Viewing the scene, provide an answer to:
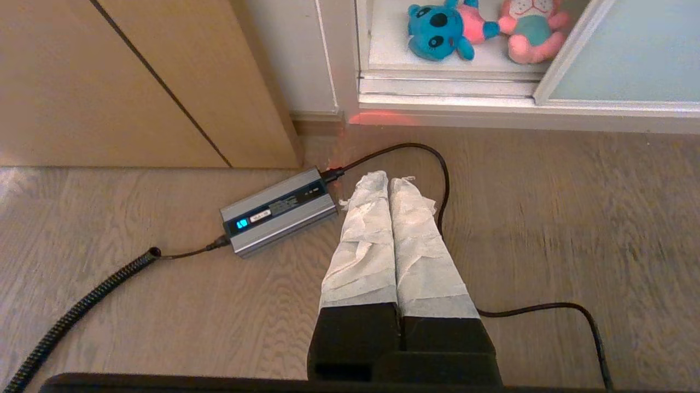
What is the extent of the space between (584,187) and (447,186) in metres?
0.30

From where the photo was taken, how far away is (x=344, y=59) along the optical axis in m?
0.68

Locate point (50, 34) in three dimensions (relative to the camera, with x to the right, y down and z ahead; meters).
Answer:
(-0.399, -0.223, 0.477)

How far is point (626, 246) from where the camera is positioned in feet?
2.38

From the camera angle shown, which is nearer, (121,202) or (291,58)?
(291,58)

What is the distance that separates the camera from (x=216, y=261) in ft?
2.53

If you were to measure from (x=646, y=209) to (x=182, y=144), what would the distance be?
0.98 meters

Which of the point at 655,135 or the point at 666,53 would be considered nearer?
the point at 666,53

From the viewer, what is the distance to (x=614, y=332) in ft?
2.19

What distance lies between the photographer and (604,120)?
79.6 centimetres

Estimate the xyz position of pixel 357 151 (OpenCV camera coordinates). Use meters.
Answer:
(0.021, -0.118, 0.848)

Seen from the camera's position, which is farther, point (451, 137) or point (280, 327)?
point (451, 137)

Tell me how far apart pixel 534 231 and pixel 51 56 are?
35.25 inches

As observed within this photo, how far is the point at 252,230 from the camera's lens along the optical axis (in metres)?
0.73

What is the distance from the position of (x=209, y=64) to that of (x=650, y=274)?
2.928 ft

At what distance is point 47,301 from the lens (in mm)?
767

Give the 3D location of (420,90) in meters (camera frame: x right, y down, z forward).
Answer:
(0.163, -0.252, 0.813)

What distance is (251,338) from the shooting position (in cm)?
71.0

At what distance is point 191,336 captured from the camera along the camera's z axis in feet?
2.36

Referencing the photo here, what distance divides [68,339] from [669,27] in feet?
4.13

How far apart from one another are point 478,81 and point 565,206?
0.34 m
